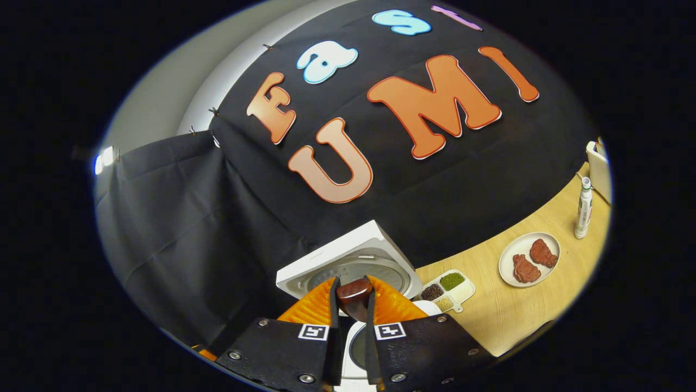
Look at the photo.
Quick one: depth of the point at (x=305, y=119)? It's about 574 millimetres away.
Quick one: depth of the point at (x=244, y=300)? It's about 449 millimetres away.
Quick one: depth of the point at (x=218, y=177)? It's about 697 millimetres away.
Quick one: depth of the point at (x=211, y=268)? It's about 433 millimetres away.
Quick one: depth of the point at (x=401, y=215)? It's about 630 millimetres away.
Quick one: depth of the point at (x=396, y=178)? It's about 569 millimetres away.
